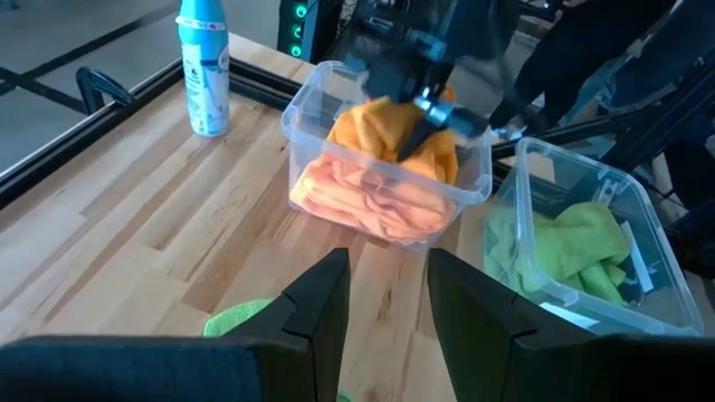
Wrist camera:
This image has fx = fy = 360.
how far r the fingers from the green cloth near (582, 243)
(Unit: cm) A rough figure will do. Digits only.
41
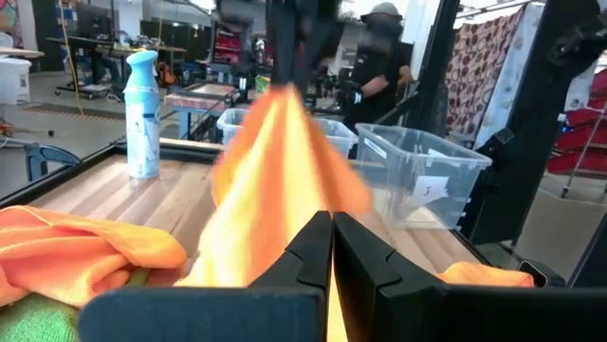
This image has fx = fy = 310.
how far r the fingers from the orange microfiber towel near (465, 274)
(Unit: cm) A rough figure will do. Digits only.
39
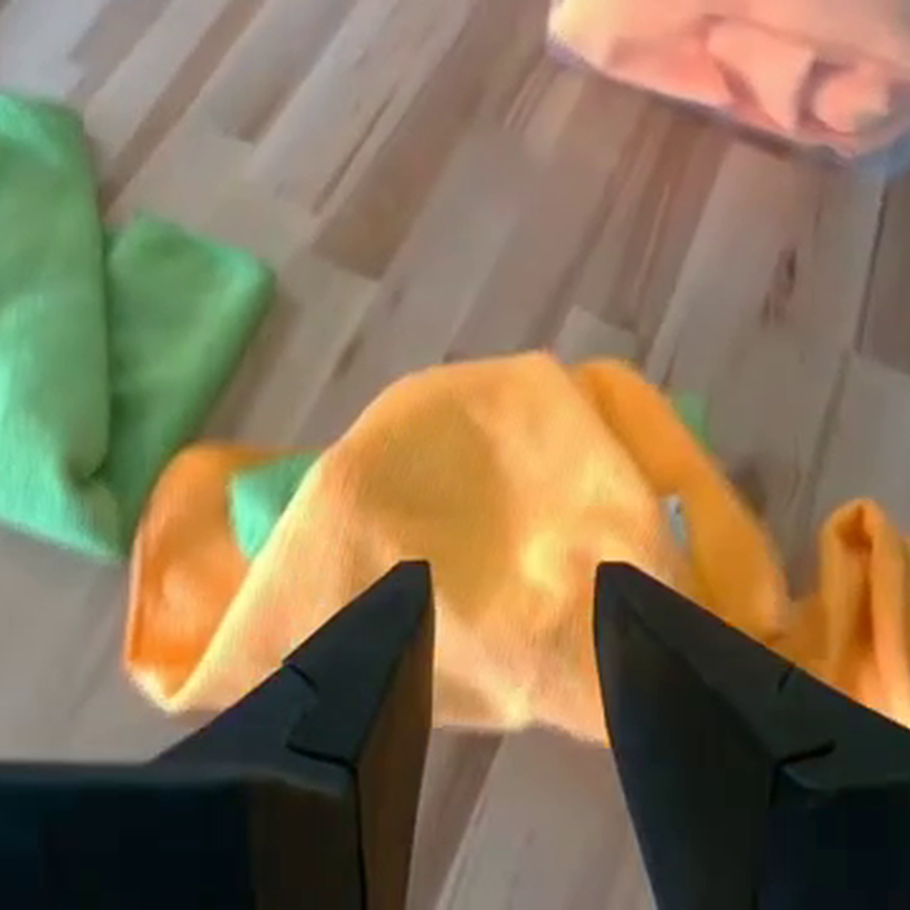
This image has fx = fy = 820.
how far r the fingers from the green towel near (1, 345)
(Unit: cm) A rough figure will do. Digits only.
30
